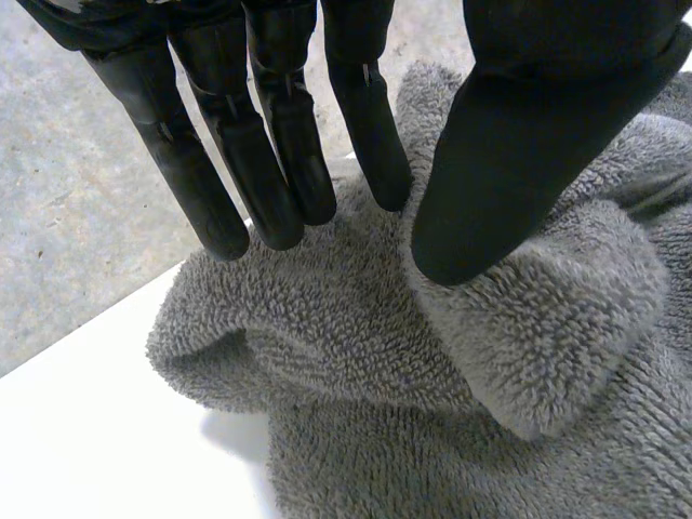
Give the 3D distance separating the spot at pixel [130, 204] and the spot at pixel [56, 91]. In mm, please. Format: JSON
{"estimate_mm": 147}

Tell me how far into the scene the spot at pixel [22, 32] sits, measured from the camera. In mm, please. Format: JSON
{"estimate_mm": 460}

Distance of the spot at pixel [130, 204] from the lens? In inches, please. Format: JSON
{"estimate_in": 21.3}

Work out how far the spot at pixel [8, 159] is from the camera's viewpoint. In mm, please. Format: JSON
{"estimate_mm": 470}

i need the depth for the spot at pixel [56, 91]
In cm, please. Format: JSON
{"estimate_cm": 48.3}

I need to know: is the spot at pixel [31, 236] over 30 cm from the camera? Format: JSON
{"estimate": true}

